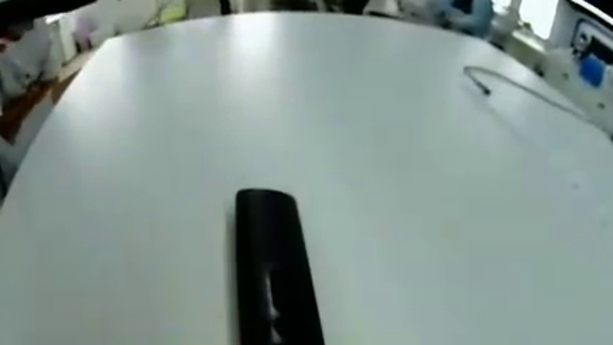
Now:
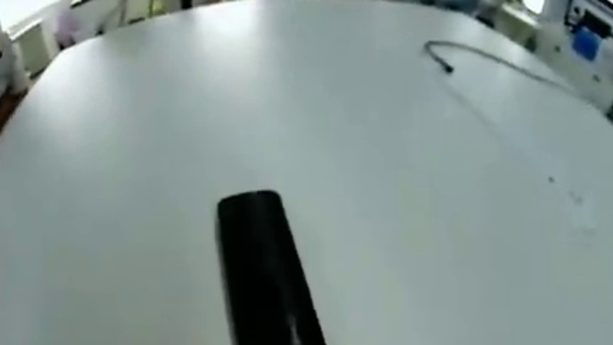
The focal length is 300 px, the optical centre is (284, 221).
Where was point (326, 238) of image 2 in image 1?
[435, 210]
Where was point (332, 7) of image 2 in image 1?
[373, 27]
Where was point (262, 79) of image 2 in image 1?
[341, 84]
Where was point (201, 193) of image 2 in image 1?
[324, 168]
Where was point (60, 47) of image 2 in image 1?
[76, 46]
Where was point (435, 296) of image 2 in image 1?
[513, 257]
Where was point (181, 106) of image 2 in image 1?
[274, 96]
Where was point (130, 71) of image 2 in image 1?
[202, 61]
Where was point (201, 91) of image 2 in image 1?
[288, 86]
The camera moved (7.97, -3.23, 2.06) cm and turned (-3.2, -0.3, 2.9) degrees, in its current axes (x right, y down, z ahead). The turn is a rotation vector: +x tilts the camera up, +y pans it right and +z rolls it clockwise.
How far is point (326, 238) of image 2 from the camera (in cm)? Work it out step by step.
Match in image 1: (435, 210)
Lens distortion: too large to triangulate
Depth ≈ 16.4 cm
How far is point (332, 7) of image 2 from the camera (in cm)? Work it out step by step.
Match in image 1: (373, 27)
Lens distortion: too large to triangulate
Depth ≈ 49.9 cm
